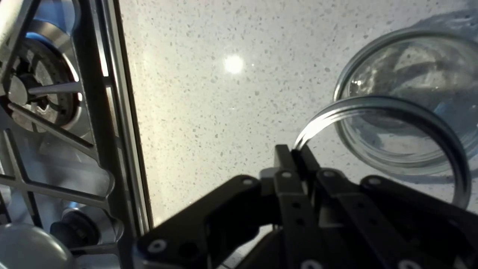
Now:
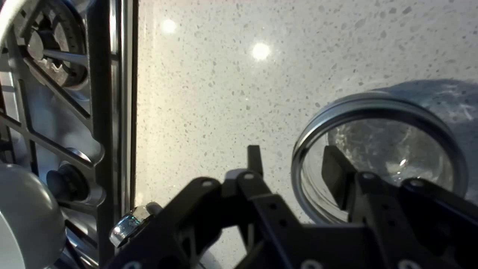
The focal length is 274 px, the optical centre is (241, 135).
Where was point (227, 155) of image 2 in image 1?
[245, 148]
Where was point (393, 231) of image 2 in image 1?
on the gripper
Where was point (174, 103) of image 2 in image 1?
[178, 110]
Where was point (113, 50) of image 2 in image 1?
[105, 73]
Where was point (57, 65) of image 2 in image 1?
[43, 108]
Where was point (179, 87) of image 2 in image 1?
[181, 92]
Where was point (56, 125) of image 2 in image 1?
[48, 176]
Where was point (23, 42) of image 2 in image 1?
[3, 92]
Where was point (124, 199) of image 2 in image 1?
[143, 227]
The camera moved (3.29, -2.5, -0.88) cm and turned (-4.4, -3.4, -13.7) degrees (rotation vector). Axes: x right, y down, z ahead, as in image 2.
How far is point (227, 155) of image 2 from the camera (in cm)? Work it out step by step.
In image 1: (245, 148)
Lens distortion: small
Corrected for the turn = (245, 148) rotated by (4.4, 3.4, 13.7) degrees = (260, 130)
Parallax in x = 260 - 227 = 33 px
Pixels from centre = 260 - 241 = 19 px
Depth = (focal length * move right - pixels from centre * move ahead) / parallax = (274 * 3.29 - 19 * (-0.88)) / 33 = (901.46 - (-16.72)) / 33 = 918.18 / 33 = 27.8 cm
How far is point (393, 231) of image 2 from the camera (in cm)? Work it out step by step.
In image 1: it moves with the camera, so can't triangulate
Estimated depth ~ 8.4 cm
